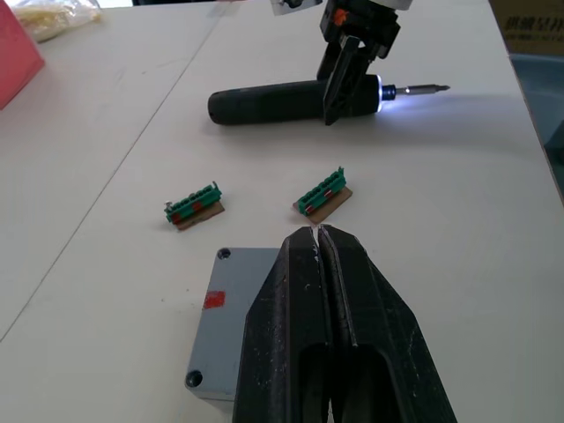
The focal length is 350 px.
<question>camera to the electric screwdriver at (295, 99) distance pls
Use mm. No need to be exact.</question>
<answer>348</answer>
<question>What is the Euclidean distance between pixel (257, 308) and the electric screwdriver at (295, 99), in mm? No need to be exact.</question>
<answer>311</answer>
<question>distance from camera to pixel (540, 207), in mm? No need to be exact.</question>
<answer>266</answer>
